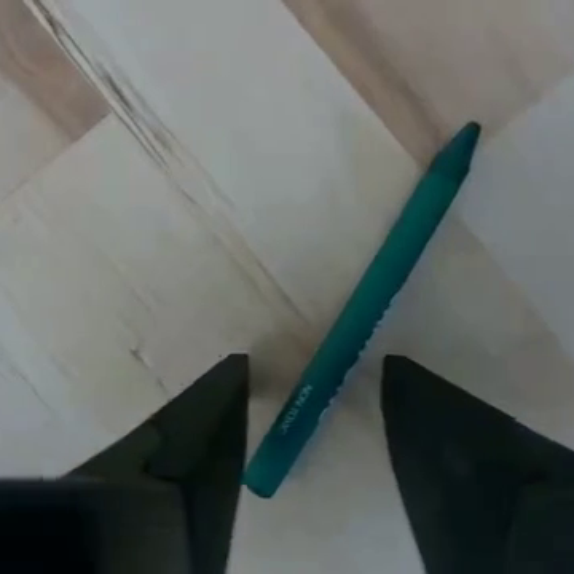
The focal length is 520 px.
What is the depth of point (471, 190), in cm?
10.5
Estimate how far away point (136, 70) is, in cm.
10.8
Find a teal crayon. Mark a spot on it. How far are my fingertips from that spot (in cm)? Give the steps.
Where the fingertips would meet: at (324, 382), depth ≈ 11.0 cm
Teal crayon: at (408, 236), depth ≈ 10.1 cm
Forward = object depth − fingertip depth = 10.1 − 11.0 = -0.9 cm
Right of the fingertips ≈ 1.6 cm
Down from the fingertips ≈ -3.0 cm
Total distance = √(forward² + right² + down²) = √((-0.9)² + 1.6² + (-3.0)²) = 3.5 cm
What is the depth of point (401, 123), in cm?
10.6
